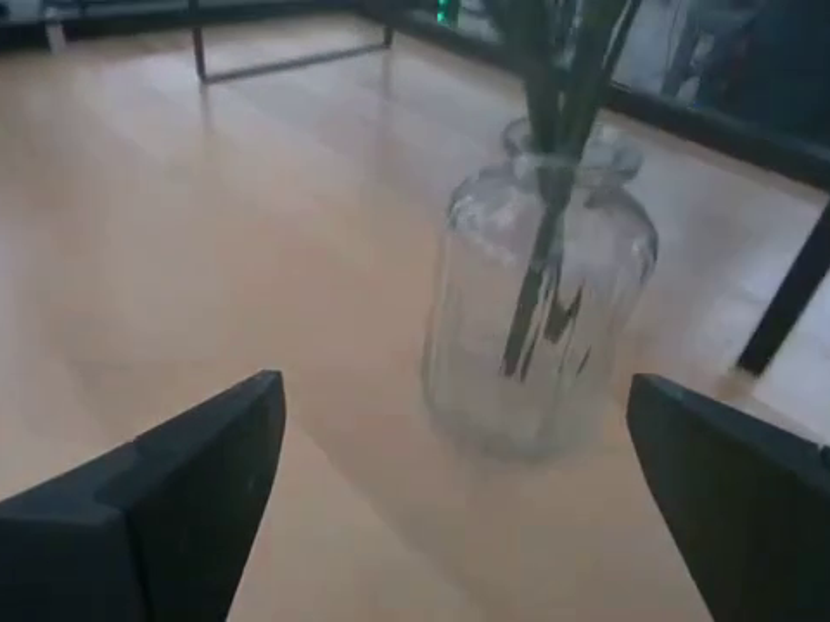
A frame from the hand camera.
Q: Which horizontal and vertical shift centers the end effector on the vase at (538, 303)?
A: 24 millimeters to the right / 4 millimeters up
Q: 100 millimeters forward along the gripper axis — would that still leave it short of the vase at (538, 303)?
A: no
